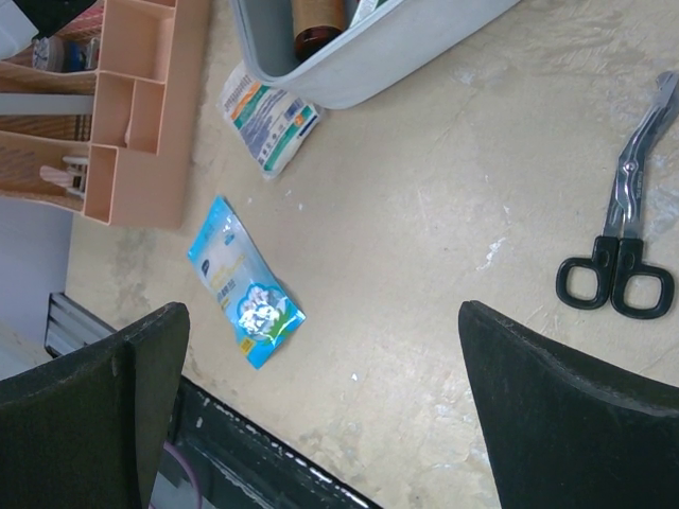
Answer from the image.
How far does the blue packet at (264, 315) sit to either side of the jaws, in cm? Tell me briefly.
It's 6.0 cm left.
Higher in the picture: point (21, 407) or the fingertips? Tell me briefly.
In the picture, the fingertips appear higher than point (21, 407).
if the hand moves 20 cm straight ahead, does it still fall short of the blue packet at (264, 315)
no
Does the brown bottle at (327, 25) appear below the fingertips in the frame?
No.
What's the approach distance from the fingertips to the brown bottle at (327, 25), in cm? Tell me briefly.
29.3 cm along the approach axis.
